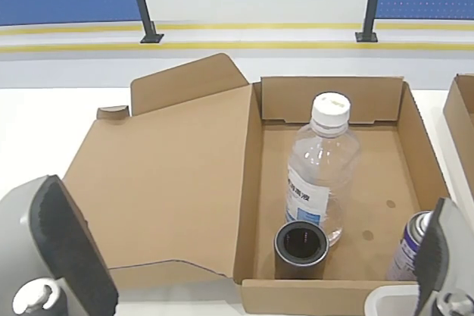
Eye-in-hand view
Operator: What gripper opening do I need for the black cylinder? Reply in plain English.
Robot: It's about 0.050 m across.
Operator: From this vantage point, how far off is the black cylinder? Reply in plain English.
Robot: It's about 0.351 m away.
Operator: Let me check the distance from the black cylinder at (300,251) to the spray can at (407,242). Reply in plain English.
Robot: Somewhere around 0.097 m.
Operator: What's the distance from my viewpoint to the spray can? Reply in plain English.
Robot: The depth is 0.316 m.
